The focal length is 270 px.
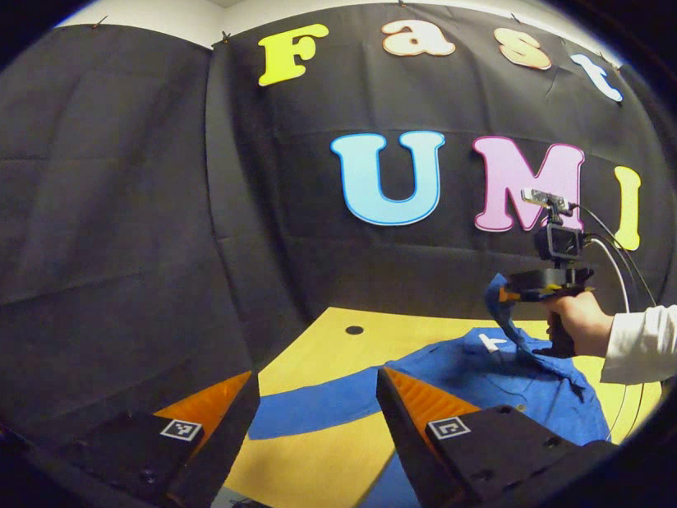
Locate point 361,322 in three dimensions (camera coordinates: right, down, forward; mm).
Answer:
(76, 251, 823)

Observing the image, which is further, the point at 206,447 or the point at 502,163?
the point at 502,163

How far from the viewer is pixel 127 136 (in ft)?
1.689

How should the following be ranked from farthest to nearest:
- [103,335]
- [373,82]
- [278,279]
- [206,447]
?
[278,279]
[373,82]
[103,335]
[206,447]

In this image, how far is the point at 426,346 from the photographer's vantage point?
25.08 inches

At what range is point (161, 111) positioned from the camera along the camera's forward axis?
0.591 m

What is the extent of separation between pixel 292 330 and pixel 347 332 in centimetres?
37.6

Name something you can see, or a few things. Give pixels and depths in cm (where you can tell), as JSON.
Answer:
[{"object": "sleeve", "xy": [504, 321]}, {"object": "yellow table", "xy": [324, 452], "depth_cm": 30.9}, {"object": "blue garment", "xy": [513, 379], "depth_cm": 43.0}]

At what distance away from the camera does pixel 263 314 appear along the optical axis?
975 mm

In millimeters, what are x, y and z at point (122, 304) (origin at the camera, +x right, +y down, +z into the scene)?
(-620, 161, 554)

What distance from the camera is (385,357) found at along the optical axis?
615mm

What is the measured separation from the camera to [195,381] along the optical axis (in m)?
0.744

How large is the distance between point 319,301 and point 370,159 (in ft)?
1.935

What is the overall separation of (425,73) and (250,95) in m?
0.633

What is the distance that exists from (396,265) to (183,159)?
800mm

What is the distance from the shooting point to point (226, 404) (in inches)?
3.70

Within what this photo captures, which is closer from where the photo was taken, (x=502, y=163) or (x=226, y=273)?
(x=502, y=163)

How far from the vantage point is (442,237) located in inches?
29.28
